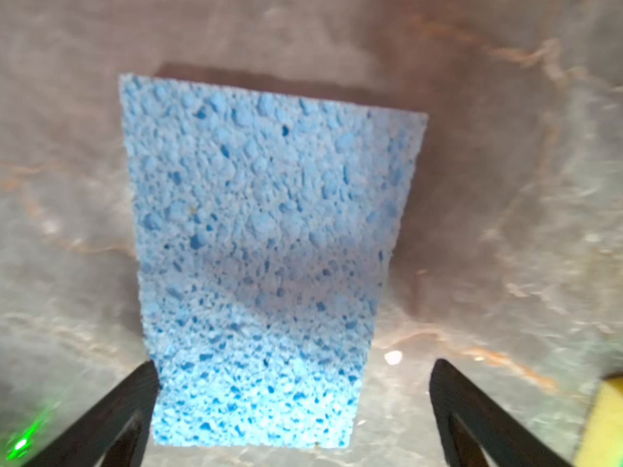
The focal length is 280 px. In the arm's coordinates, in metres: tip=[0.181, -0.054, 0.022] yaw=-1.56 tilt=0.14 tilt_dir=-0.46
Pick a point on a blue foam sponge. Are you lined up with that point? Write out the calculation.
Blue foam sponge: at (270, 181)
Going straight down, the gripper lands at: (293, 373)
Offset right in the picture ≈ -0.006 m
Offset up in the picture ≈ 0.063 m
Picture right, in the arm's axes = (cos(yaw), sin(yaw)) = (cos(-1.56), sin(-1.56)) = (0.011, -1.000)
Picture up, in the arm's axes = (-sin(yaw), cos(yaw)) = (1.000, 0.011)
Move = offset right × picture right + offset up × picture up = -0.006 × (0.011, -1.000) + 0.063 × (1.000, 0.011) = (0.063, 0.007) m
Goal = tip + move = (0.181, -0.054) + (0.063, 0.007) = (0.244, -0.047) m
Length of the move = √(0.063² + 0.007²) = 0.063 m
Lined up (within 0.02 m)? 0.063 ≥ 0.02, so no
